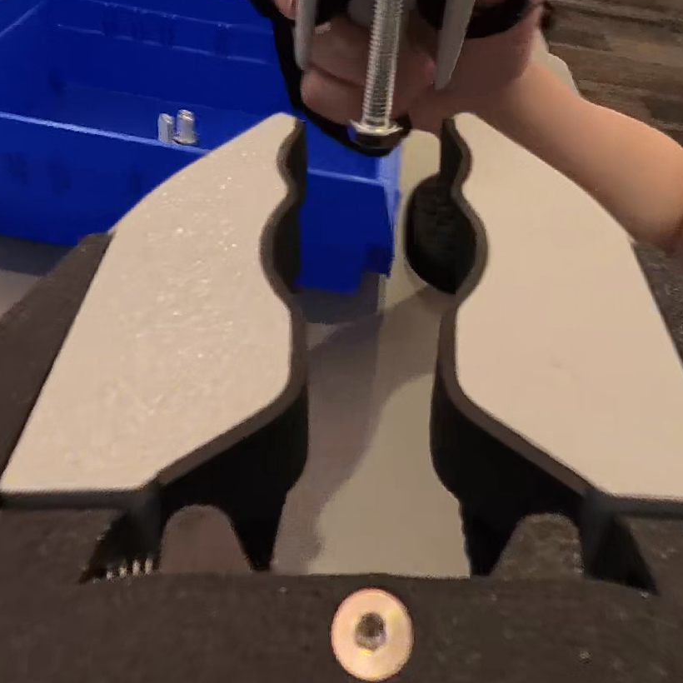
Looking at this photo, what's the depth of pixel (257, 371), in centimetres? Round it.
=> I'd estimate 8 centimetres.
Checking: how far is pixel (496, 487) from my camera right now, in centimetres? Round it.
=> 8 centimetres from the camera.
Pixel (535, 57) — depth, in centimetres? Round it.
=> Looks like 71 centimetres.
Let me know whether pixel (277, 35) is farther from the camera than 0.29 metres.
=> nope
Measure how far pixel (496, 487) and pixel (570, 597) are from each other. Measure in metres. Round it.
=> Roughly 0.02 metres in a straight line.
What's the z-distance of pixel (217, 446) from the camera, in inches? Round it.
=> Close to 3 inches.
